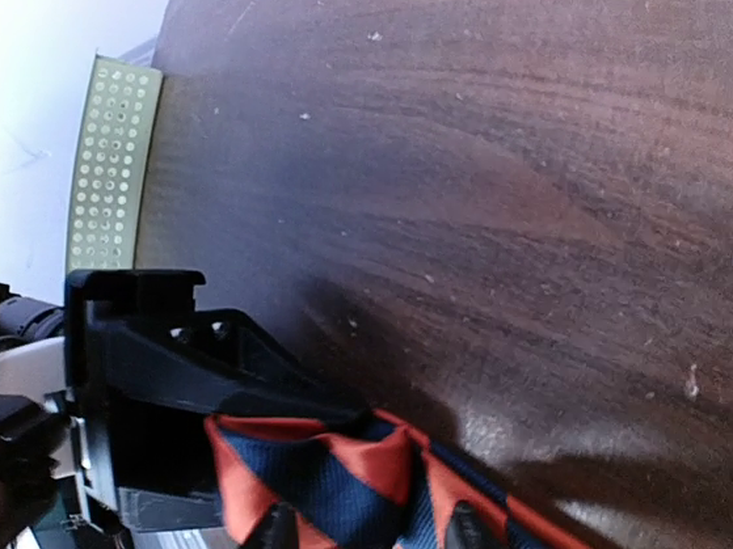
Query: Depth difference? the spot at pixel (161, 26) vs. the spot at pixel (547, 368). Report lengths in mm. Roughly is fine. Number only.
Result: 409
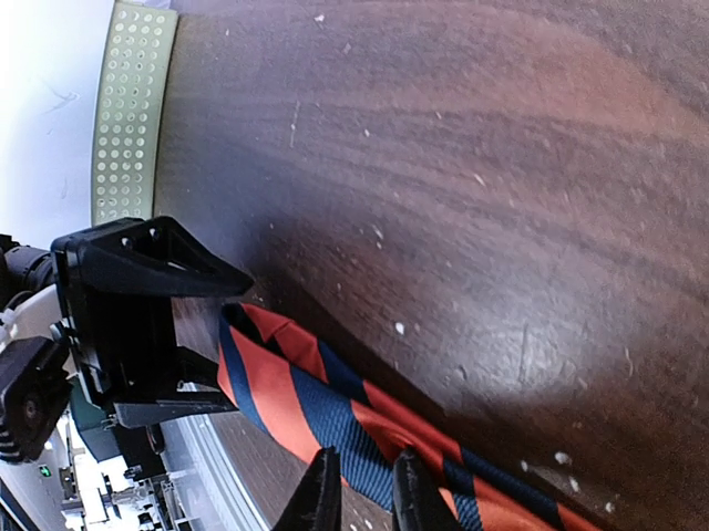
Query: Depth difference? the spot at pixel (57, 445) vs. the spot at pixel (486, 313). Report lengths in mm. Roughly is fine. Number only.
Result: 2551
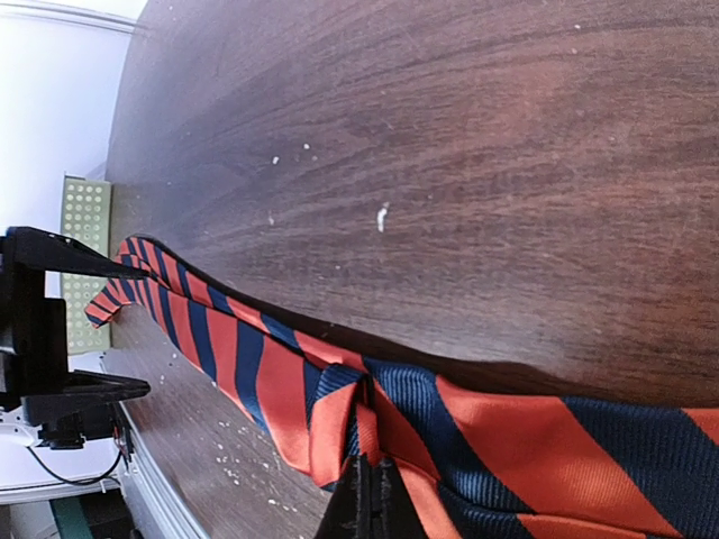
Query: Depth difference? the spot at pixel (118, 30) vs. the spot at pixel (282, 401). Report lengths in mm. Roughly is fine. Number only.
Result: 472
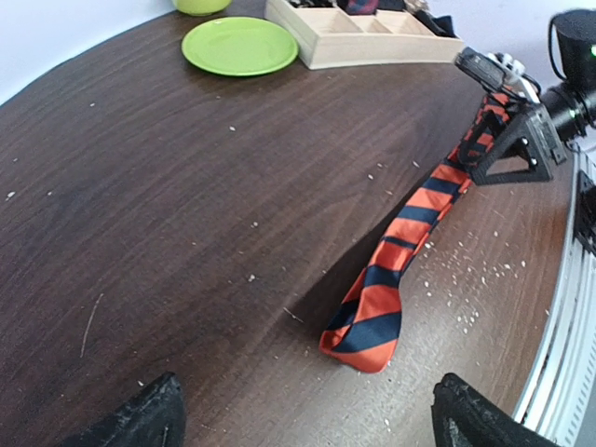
Query: Depth difference? the spot at pixel (502, 22) vs. the spot at pixel (93, 236). Report lengths in mm. Roughly is fine. Number only.
Result: 236
